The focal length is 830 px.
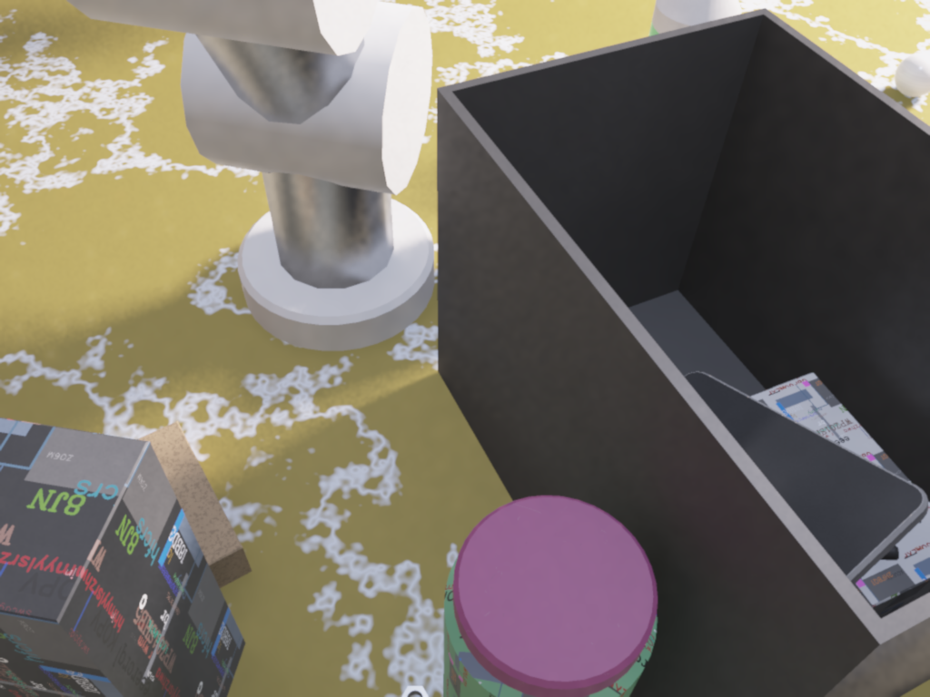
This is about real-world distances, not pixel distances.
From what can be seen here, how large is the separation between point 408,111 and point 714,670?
0.341 m

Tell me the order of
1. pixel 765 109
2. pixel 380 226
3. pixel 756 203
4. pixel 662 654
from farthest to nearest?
pixel 380 226 → pixel 756 203 → pixel 765 109 → pixel 662 654

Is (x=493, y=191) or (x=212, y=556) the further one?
(x=212, y=556)

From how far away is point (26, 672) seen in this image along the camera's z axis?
30.5 centimetres

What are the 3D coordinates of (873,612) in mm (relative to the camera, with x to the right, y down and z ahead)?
(116, 75, 237)

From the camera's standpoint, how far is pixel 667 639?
362mm

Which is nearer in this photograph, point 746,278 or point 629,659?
point 629,659

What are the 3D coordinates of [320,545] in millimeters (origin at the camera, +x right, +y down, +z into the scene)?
(-84, 115, 485)

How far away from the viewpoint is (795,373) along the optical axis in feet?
1.740

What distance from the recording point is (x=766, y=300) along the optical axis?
0.534 metres

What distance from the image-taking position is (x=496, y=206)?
383mm

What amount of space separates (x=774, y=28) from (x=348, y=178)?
0.250 meters

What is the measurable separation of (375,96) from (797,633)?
324 mm

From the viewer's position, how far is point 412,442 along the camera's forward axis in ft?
1.750

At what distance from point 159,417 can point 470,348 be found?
0.214 m

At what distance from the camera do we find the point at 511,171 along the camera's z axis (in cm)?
36.3

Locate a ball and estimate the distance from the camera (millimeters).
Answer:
(914,75), 777 millimeters

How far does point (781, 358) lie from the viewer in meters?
0.538
